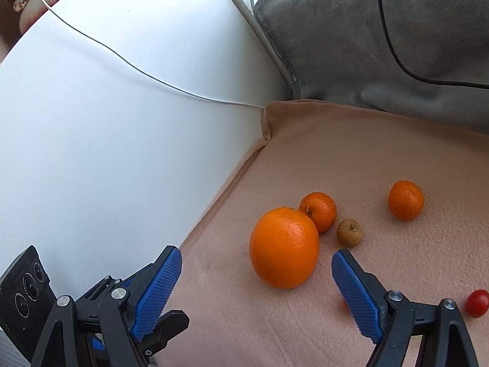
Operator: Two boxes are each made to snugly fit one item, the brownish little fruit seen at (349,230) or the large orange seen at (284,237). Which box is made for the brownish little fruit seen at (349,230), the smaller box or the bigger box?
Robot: the smaller box
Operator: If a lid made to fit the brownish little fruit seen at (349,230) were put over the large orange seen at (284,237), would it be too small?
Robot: yes
